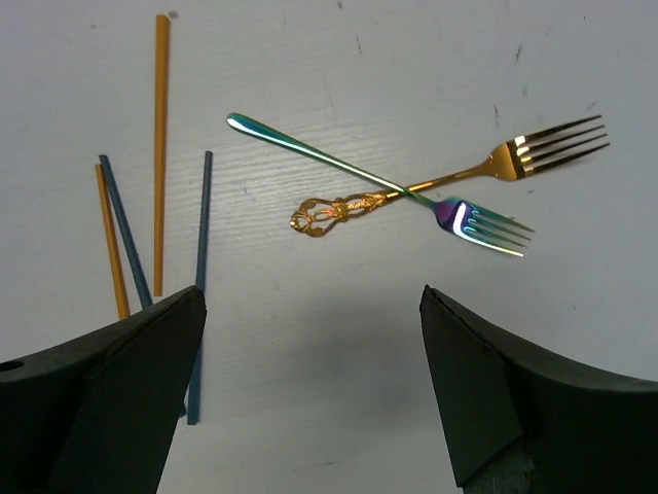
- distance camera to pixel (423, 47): 269 mm
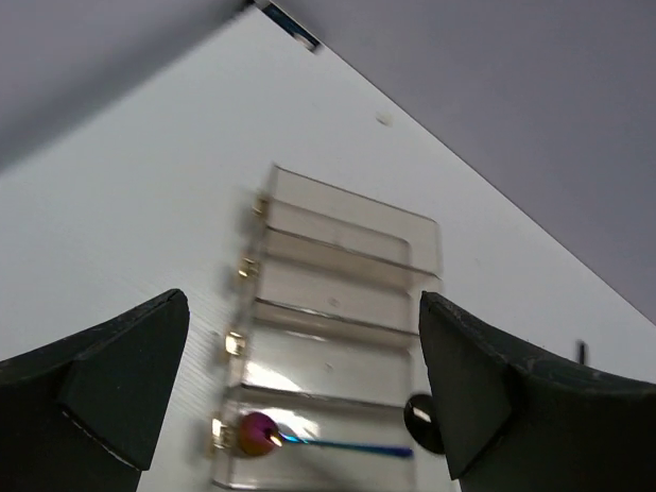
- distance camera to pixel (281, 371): 435 mm
